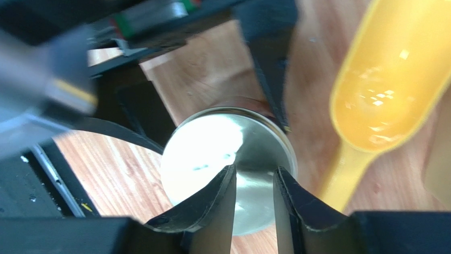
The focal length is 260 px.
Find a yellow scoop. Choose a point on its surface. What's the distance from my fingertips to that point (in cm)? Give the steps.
Where the fingertips would meet: at (253, 171), depth ≈ 14.9 cm
Yellow scoop: at (416, 38), depth ≈ 15.3 cm
Ahead = object depth - fingertip depth = 15.3 - 14.9 = 0.4 cm
Right of the fingertips ≈ 9.7 cm
Down from the fingertips ≈ -7.8 cm
Total distance = √(ahead² + right² + down²) = √(0.4² + 9.7² + (-7.8)²) = 12.5 cm
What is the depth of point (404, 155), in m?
0.21
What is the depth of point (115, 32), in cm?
9.1
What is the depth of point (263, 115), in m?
0.16
